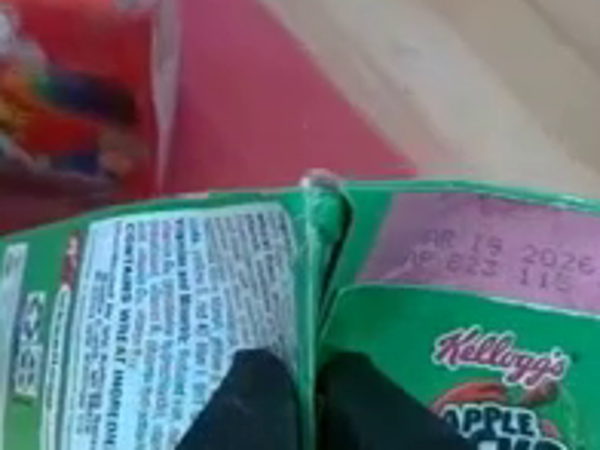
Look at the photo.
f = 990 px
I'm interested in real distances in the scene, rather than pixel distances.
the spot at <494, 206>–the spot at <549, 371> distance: 20 mm
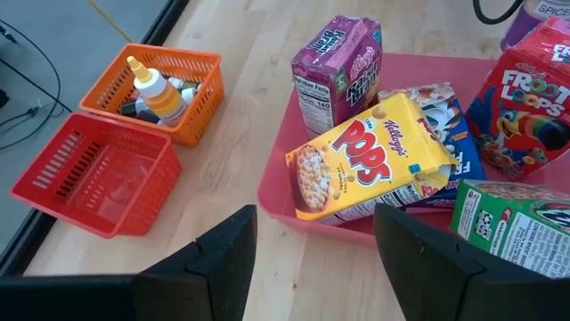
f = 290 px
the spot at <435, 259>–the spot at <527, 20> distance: 331 mm
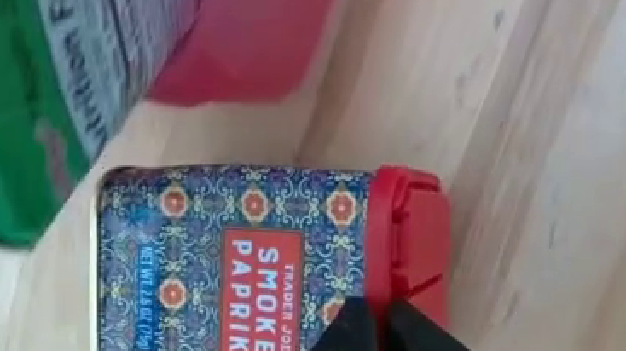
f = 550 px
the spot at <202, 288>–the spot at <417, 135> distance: 74 mm
